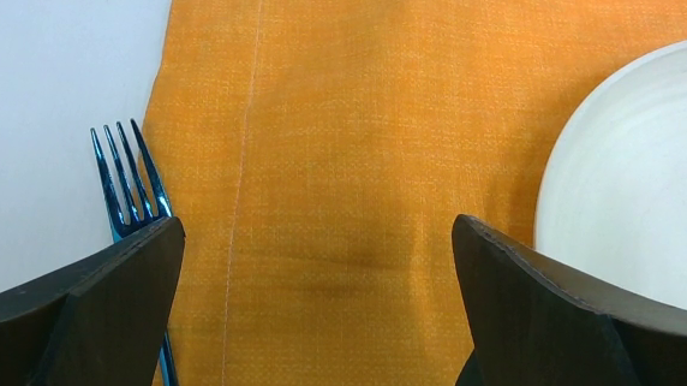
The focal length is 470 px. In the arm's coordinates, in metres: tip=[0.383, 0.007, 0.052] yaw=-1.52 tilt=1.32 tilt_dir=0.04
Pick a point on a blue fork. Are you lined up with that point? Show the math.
Blue fork: pixel (132, 180)
Where the gripper would land if it went straight down: (316, 255)
Error right in the image ≈ -0.075 m
Error up in the image ≈ 0.032 m
Image right, in the arm's axes = (cos(yaw), sin(yaw)) = (cos(-1.52), sin(-1.52)) = (0.051, -0.999)
Image up, in the arm's axes = (-sin(yaw), cos(yaw)) = (0.999, 0.051)
Move = error right × image right + error up × image up = -0.075 × (0.051, -0.999) + 0.032 × (0.999, 0.051) = (0.028, 0.077) m
Goal = tip + move = (0.383, 0.007) + (0.028, 0.077) = (0.411, 0.084) m
Length of the move = √(0.028² + 0.077²) = 0.082 m
Lined up (within 0.02 m)? 0.082 ≥ 0.02, so no
